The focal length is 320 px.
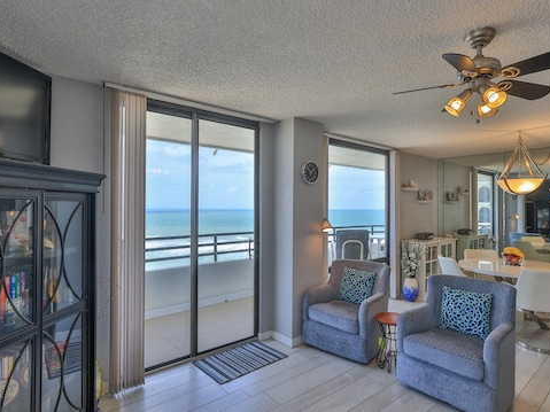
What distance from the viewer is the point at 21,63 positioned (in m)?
2.31

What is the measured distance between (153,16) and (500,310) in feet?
10.5

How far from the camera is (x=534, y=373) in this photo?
2.86 m

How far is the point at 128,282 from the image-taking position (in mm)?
2823

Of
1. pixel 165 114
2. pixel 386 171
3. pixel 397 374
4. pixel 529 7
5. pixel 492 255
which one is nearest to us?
pixel 529 7

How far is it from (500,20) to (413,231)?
4.70 metres

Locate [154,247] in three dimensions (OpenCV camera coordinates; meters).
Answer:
(-1.18, 0.41, 3.20)

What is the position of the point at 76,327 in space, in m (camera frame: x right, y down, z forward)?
(-1.30, 0.80, 2.16)

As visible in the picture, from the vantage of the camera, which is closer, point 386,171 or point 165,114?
point 165,114

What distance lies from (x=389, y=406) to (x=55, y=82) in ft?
12.0

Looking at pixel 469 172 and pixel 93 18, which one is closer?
pixel 93 18

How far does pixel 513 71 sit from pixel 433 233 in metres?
4.93

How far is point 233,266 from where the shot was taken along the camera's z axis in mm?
3809

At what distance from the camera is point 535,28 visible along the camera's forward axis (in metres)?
1.70

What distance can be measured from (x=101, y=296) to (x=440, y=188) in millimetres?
6087

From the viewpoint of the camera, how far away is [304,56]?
7.07 ft

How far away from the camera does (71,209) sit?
212 cm

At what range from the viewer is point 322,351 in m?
3.45

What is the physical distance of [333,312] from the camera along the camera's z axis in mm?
3300

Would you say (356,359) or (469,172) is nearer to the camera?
(356,359)

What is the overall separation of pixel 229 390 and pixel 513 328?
237 cm

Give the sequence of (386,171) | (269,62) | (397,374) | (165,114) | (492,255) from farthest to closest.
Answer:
(386,171) → (492,255) → (165,114) → (397,374) → (269,62)

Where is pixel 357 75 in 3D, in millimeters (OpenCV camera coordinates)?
(642, -1011, 2431)
